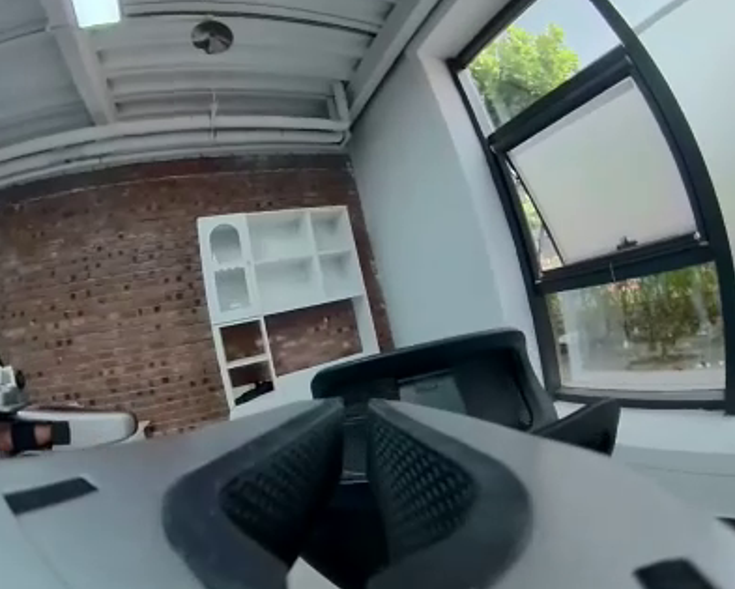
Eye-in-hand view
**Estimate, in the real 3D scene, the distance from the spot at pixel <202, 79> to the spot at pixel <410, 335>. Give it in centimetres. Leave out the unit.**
238.3

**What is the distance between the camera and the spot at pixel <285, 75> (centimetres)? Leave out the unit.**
166.2

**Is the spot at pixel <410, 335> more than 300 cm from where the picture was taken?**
No.

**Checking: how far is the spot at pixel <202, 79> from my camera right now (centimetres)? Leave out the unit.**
144.4

